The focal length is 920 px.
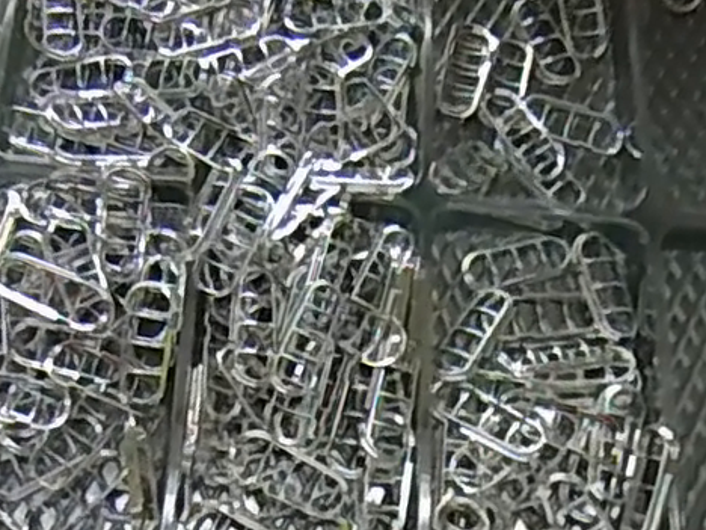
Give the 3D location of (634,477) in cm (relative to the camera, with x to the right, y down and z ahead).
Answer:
(11.8, 9.2, 41.7)

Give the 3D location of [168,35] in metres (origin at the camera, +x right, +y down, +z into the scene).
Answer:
(-0.093, -0.114, 0.451)

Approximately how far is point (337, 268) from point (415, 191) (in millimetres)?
51

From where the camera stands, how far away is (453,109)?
0.47 m

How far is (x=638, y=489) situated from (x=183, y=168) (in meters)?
0.24

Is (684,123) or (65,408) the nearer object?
(65,408)

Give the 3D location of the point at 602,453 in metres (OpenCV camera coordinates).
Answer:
(0.105, 0.082, 0.418)

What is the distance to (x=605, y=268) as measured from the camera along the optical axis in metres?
0.46

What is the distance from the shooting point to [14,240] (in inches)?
15.58

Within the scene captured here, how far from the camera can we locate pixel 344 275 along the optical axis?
16.82 inches

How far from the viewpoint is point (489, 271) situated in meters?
0.45

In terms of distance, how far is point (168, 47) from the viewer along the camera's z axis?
1.474ft

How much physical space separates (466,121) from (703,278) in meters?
0.14

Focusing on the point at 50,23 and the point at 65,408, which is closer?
the point at 65,408

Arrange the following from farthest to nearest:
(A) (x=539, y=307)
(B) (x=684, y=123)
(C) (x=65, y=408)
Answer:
(B) (x=684, y=123)
(A) (x=539, y=307)
(C) (x=65, y=408)

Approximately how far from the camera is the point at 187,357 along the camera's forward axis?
0.40 m

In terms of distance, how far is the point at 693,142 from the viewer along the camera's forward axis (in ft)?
1.66

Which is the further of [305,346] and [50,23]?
[50,23]

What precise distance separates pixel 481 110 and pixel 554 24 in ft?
0.24

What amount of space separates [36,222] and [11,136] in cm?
6.0

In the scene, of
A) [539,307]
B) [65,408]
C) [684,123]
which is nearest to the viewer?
[65,408]

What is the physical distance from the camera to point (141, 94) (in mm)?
442

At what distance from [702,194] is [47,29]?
340 mm
